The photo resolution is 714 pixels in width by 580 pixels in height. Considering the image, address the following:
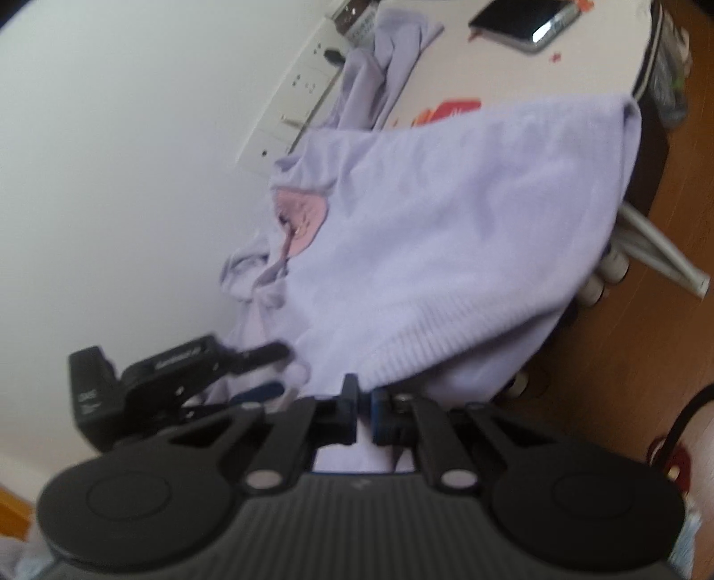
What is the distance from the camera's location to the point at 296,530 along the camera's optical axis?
0.043 metres

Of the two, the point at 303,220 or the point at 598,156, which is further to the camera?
the point at 303,220

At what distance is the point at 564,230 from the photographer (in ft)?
0.486

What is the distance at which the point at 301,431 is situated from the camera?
7.6 centimetres

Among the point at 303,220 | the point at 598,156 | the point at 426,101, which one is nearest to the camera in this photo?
the point at 598,156

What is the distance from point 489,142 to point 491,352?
0.142m

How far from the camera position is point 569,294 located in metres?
0.130

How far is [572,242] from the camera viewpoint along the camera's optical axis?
144 millimetres

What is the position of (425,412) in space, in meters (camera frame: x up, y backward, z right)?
(-0.029, -0.087, 0.018)

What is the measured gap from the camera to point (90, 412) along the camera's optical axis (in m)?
0.165

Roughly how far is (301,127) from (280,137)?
47 mm

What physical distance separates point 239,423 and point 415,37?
538mm

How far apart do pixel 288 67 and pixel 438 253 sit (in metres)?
0.594

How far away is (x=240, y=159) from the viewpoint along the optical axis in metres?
0.594

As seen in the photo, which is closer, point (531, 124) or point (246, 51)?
point (531, 124)

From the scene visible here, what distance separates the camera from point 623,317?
66.3cm

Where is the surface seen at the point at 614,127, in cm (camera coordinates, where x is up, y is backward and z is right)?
(9.1, -11.0, 12.8)

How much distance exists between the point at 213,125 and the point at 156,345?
1.829 ft

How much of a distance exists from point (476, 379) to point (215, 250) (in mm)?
673

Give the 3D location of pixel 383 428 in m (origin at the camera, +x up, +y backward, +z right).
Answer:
(-0.035, -0.092, 0.007)

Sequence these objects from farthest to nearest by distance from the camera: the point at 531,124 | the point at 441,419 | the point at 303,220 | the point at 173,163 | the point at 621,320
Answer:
the point at 621,320, the point at 173,163, the point at 303,220, the point at 531,124, the point at 441,419

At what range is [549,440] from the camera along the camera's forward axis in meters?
0.066

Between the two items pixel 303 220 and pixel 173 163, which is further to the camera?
pixel 173 163
